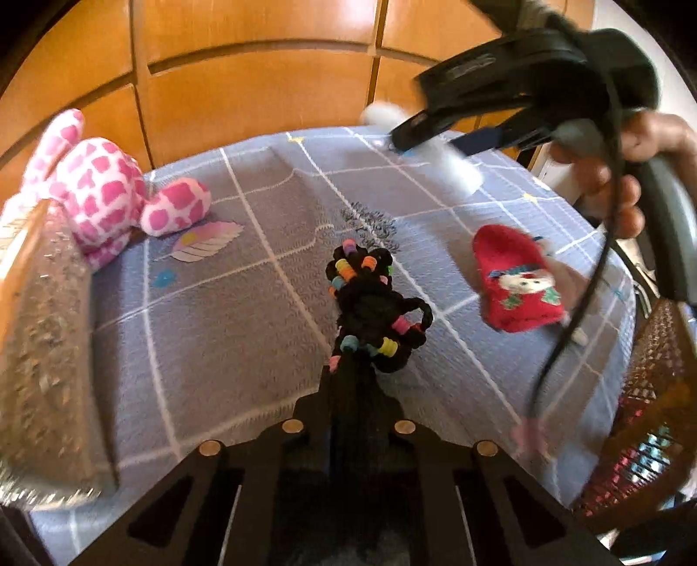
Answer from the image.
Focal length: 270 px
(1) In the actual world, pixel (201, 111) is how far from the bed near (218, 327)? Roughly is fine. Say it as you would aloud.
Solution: Fourteen inches
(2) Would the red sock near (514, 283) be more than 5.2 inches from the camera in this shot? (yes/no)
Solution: Yes
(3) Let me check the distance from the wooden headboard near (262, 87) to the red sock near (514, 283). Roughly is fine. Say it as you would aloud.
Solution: Seventeen inches
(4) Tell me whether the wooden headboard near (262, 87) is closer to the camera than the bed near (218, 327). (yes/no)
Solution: No
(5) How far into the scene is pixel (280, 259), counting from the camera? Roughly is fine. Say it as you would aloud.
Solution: Eight inches
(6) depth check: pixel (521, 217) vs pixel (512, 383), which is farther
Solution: Pixel (521, 217)
